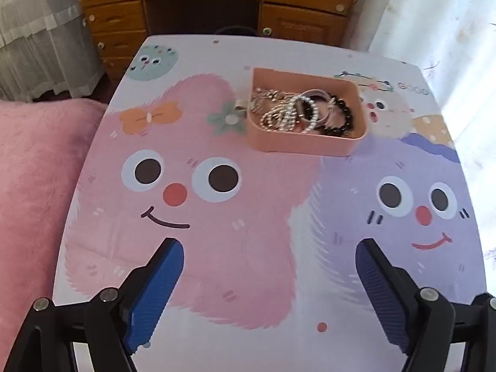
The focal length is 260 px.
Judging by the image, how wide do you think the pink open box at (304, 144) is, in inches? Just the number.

7.5

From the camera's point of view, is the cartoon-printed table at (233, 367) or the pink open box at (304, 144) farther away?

pink open box

